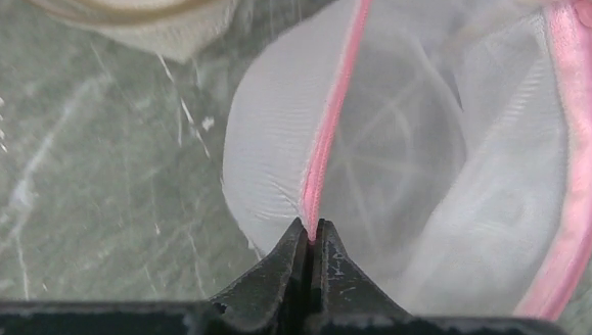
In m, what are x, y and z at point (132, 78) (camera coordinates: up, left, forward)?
(0.058, 0.105, 0.297)

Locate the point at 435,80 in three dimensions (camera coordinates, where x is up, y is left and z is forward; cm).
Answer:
(5.3, -8.4, 26.1)

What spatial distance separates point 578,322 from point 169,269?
28.8cm

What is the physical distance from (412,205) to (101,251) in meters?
0.197

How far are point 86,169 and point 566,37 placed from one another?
0.903ft

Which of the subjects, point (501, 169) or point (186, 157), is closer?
point (501, 169)

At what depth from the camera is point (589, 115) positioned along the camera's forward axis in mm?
168

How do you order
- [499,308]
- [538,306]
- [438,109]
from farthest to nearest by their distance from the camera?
[438,109]
[499,308]
[538,306]

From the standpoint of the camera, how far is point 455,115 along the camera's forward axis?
25.8cm

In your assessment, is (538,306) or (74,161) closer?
(538,306)

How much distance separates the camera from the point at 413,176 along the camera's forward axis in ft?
0.880

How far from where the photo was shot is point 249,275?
95 millimetres

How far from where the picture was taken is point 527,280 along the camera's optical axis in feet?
0.609

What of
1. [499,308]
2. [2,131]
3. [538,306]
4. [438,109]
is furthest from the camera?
[2,131]

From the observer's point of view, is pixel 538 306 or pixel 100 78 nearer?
pixel 538 306

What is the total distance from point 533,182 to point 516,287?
4.8 cm

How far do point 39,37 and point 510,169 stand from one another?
0.294 m

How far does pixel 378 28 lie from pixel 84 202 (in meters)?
0.213

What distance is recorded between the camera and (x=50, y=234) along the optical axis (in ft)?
0.942

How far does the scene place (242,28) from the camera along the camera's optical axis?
0.992 ft

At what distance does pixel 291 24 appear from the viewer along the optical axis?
30.4 cm

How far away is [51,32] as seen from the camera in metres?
0.296

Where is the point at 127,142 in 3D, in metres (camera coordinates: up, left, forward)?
(0.016, 0.107, 0.293)
